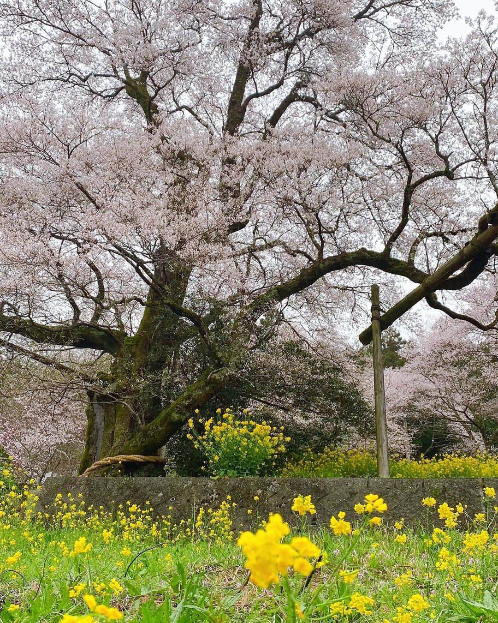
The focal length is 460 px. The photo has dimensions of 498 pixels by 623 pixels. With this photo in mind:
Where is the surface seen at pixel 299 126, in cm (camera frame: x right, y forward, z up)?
(109, 987, 395)

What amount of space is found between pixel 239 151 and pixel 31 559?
23.6 ft

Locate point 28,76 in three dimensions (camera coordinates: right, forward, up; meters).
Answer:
(-4.61, 9.68, 4.92)

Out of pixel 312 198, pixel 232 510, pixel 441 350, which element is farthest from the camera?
pixel 441 350

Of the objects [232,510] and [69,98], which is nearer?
[232,510]

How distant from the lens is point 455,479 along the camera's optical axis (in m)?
4.64

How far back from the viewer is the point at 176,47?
382 inches

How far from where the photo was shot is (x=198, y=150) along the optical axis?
8633mm

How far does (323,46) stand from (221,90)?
2.44m

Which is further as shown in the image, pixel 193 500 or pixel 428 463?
pixel 428 463

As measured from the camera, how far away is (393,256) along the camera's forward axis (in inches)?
372

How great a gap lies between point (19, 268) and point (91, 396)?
2448 mm

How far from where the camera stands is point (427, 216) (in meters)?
9.00

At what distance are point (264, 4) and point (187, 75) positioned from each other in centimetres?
225

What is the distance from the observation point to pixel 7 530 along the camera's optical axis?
4.64 metres

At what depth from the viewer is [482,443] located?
13922 millimetres

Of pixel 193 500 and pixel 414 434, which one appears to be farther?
pixel 414 434

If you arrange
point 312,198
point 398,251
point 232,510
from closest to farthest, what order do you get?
point 232,510 < point 312,198 < point 398,251

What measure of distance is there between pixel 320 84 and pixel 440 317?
9941 mm

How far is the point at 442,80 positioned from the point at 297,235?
4347 mm

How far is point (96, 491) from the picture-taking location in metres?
5.56

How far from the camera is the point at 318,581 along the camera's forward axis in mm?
2059

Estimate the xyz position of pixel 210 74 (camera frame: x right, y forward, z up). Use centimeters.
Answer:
(-91, 1075, 551)
